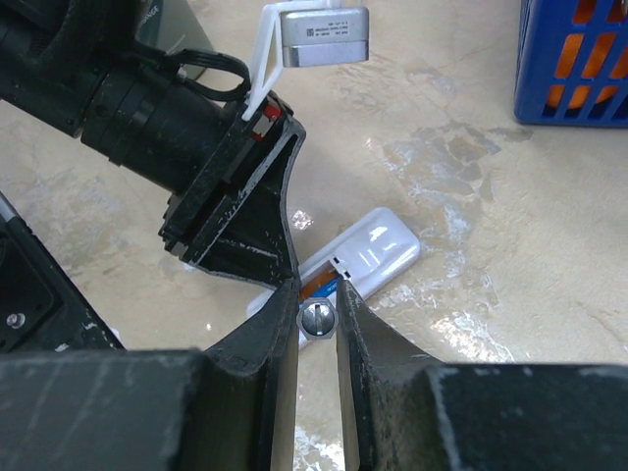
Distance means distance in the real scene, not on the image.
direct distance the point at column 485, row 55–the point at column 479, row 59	0.6 cm
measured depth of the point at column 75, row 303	33.1 cm
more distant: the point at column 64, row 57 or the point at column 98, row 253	The point at column 98, row 253
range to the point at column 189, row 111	19.1 cm
